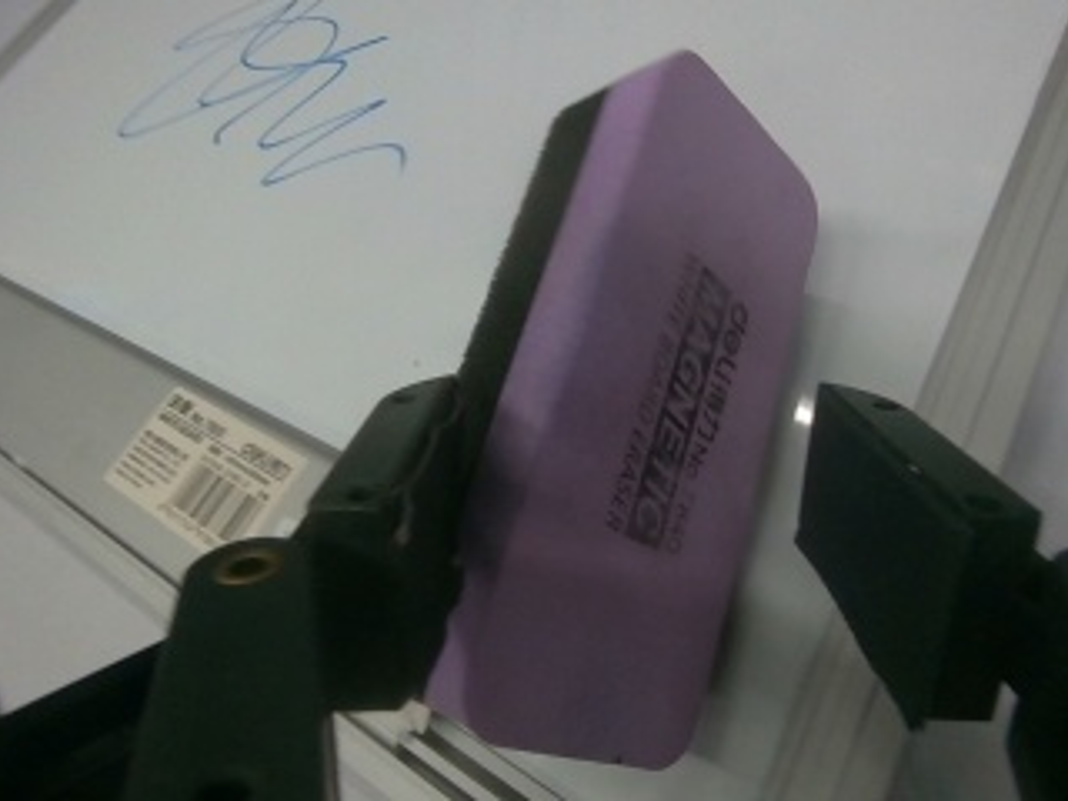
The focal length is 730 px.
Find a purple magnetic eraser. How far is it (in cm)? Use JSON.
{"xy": [609, 508], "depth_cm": 9.4}
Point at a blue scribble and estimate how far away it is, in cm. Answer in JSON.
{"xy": [272, 51], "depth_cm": 27.7}
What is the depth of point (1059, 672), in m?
0.06
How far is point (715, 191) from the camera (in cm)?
11.6
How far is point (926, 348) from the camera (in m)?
0.15
